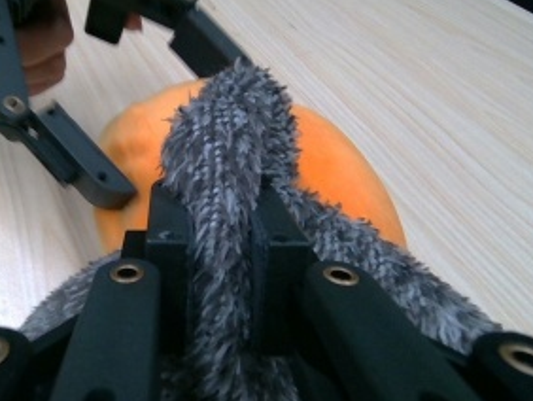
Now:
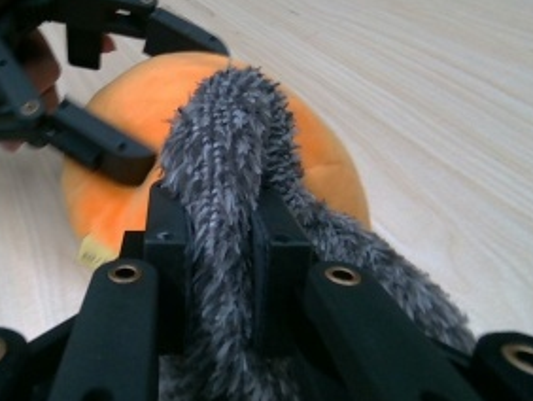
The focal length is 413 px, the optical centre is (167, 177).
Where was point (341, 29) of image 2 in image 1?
[332, 53]
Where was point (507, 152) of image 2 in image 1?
[454, 201]
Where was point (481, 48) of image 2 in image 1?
[447, 100]
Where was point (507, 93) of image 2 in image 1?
[462, 148]
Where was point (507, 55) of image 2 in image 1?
[467, 113]
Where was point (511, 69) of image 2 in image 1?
[468, 126]
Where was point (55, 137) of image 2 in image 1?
moved
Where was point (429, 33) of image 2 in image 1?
[408, 76]
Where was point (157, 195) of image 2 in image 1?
on the gripper
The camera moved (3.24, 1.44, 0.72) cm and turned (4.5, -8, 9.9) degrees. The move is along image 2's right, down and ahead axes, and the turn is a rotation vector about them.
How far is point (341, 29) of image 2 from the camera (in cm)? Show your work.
Match in image 1: (332, 53)
Lens distortion: small
Corrected for the turn = (332, 53) rotated by (-4.5, 8, -9.9) degrees = (375, 48)
Shift in x = 375 − 341 = 34 px
Pixels from centre = 375 − 167 = 208 px
Depth = (focal length × move right − pixels from centre × move ahead) ÷ shift = (413 × 3.24 − 208 × 0.72) ÷ 34 = (1338.12 − 149.76) ÷ 34 = 1188.36 ÷ 34 = 35.0 cm
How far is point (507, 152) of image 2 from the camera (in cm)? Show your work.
Match in image 1: (454, 201)
Lens distortion: small
Corrected for the turn = (454, 201) rotated by (-4.5, 8, -9.9) degrees = (553, 177)
Shift in x = 553 − 507 = 46 px
Pixels from centre = 553 − 167 = 386 px
Depth = (focal length × move right − pixels from centre × move ahead) ÷ shift = (413 × 3.24 − 386 × 0.72) ÷ 46 = (1338.12 − 277.92) ÷ 46 = 1060.2 ÷ 46 = 23.0 cm
